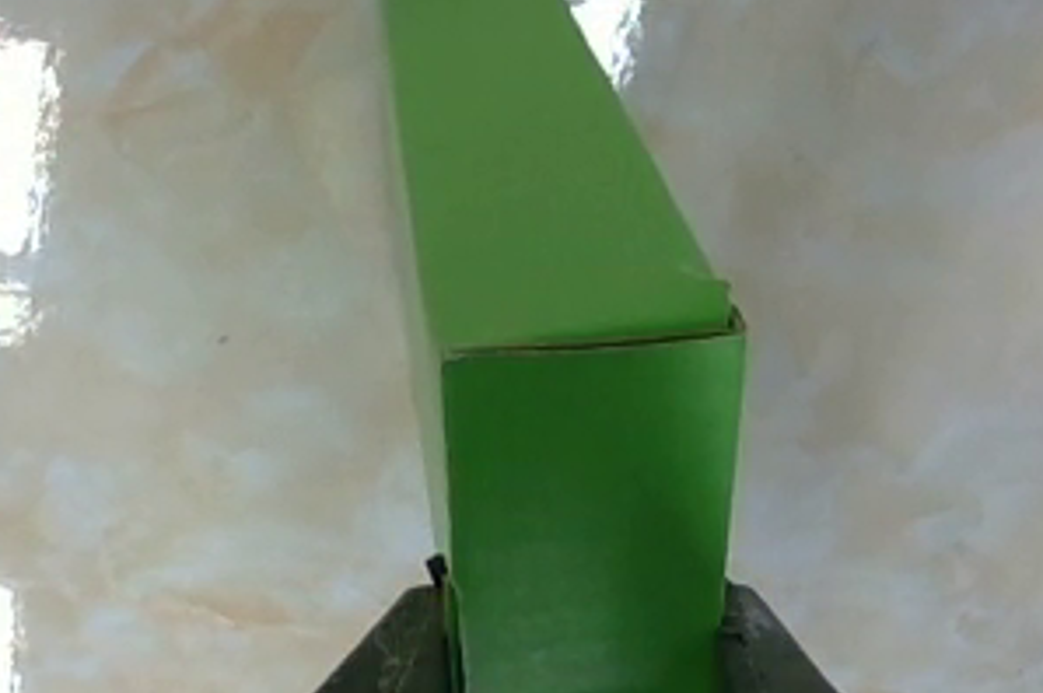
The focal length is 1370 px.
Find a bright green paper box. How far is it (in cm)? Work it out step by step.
Position in the image: (582, 337)
Endpoints: (430, 485), (733, 455)
Span in pixels = sqrt((733 - 430)**2 + (485 - 455)**2) = 304 px
Real span ~ 2.5 cm
Depth = focal length * real span / span in pixels = 1370 * 2.5 / 304 = 11.3 cm
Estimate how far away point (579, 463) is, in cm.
11.1
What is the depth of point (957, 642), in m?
0.325
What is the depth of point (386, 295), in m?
0.241
